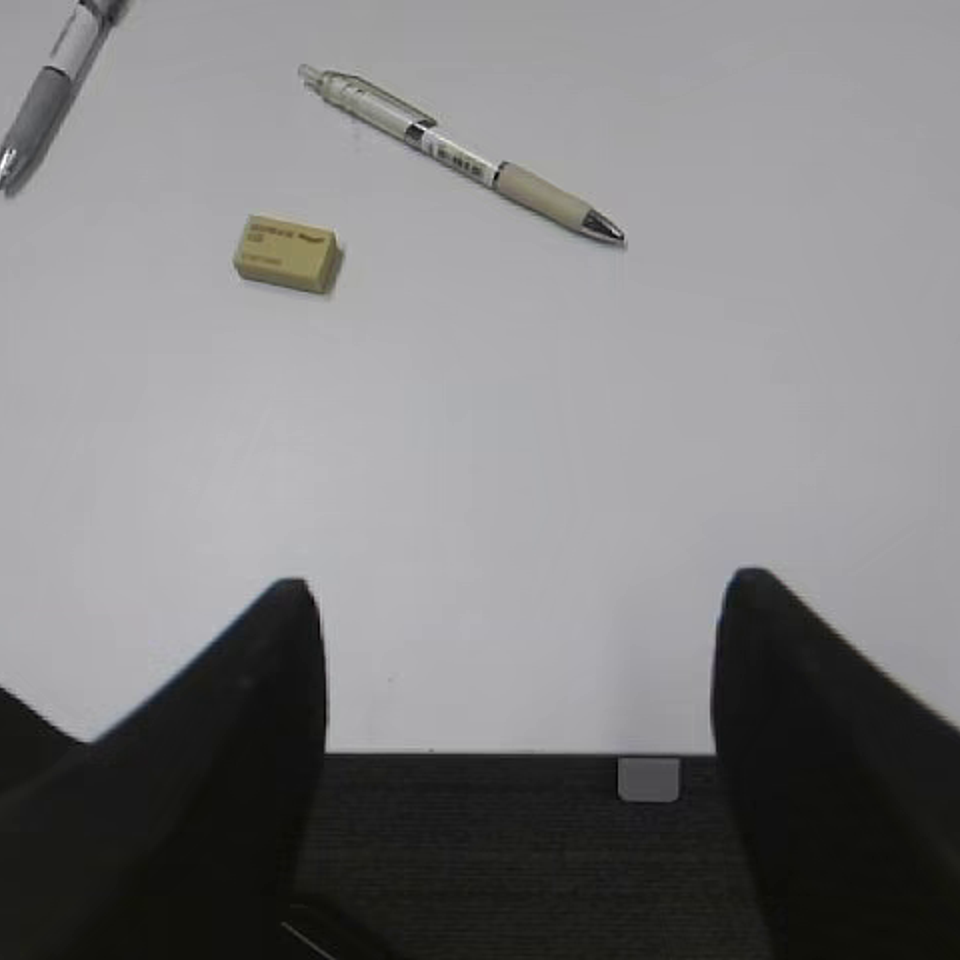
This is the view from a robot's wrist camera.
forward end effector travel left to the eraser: 25 centimeters
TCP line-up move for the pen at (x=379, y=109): 5 centimeters to the left / 3 centimeters up
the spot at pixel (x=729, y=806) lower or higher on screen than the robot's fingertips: lower
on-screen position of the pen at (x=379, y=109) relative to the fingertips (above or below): above
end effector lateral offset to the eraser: 8 centimeters to the left
